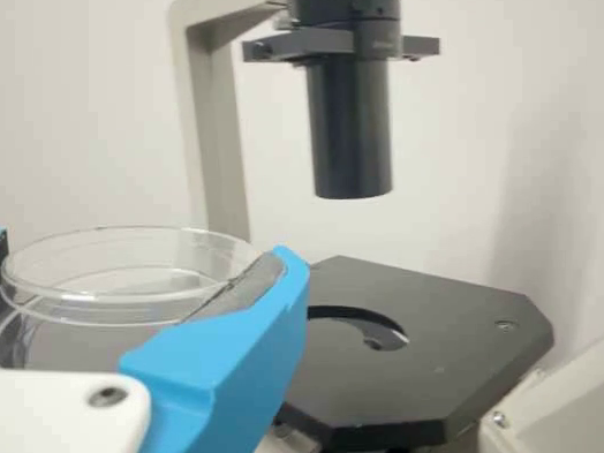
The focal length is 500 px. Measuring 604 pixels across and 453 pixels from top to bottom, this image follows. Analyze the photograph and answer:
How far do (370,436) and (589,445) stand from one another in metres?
0.08

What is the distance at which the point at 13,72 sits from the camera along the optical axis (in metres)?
0.82

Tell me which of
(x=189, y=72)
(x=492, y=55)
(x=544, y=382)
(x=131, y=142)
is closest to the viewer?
(x=544, y=382)

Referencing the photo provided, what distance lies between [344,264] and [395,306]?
93 millimetres

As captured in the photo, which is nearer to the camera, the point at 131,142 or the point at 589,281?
the point at 589,281

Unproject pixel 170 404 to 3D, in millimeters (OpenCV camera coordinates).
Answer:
(-19, 25, 73)

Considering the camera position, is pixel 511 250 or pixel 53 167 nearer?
pixel 511 250

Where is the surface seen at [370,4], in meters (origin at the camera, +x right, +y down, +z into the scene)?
(0.032, -0.105, 0.236)

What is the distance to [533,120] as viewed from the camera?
16.42 inches

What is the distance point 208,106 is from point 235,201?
74 mm

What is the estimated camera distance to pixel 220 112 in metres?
0.36

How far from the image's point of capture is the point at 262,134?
0.61 m

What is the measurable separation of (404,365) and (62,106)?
29.73 inches

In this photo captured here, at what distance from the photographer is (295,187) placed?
61.5 centimetres

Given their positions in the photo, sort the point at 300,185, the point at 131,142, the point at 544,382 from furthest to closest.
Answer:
the point at 131,142
the point at 300,185
the point at 544,382

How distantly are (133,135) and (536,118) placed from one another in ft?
1.91

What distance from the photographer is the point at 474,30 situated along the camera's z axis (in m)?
0.43

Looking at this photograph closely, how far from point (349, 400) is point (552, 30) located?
1.102ft

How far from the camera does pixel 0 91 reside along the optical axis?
837 millimetres

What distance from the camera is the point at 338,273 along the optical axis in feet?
1.27

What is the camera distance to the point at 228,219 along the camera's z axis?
0.39 m

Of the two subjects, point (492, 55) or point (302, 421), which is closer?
point (302, 421)

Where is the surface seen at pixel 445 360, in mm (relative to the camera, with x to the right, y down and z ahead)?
(70, 66, 251)
